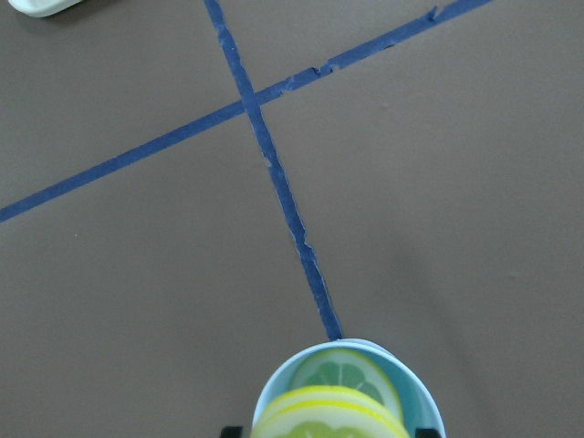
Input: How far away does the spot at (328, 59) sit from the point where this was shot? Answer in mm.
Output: 280 millimetres
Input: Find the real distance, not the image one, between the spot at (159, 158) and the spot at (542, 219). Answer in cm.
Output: 24.7 centimetres
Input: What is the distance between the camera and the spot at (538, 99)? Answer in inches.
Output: 9.9 inches
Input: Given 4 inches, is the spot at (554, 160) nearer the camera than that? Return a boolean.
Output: False
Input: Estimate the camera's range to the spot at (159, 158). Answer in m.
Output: 0.296 metres
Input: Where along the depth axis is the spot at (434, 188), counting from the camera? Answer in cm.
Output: 25.6 centimetres
